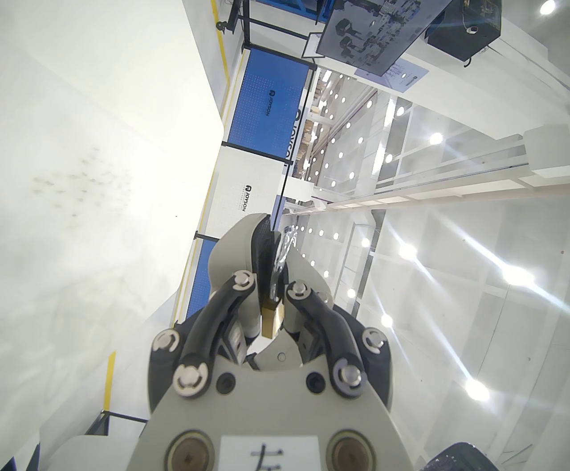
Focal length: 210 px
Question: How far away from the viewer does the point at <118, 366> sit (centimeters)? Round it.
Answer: It's 192 cm away.

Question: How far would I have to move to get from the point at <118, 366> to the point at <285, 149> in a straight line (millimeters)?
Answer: ~3272 mm

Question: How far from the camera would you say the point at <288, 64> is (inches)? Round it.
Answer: Approximately 120 in.

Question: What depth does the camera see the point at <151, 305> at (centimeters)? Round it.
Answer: About 54 cm.

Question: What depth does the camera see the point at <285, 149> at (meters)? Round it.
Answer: The camera is 3.20 m from the point at <285, 149>.

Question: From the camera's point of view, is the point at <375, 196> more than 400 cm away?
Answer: Yes.

